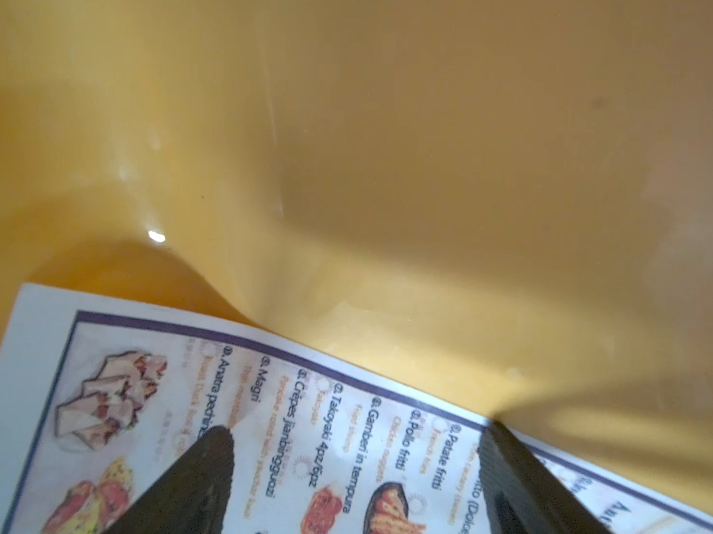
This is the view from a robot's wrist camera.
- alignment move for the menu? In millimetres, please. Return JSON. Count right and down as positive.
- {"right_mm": -67, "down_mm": -22}
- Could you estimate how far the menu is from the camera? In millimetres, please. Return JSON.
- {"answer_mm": 90}
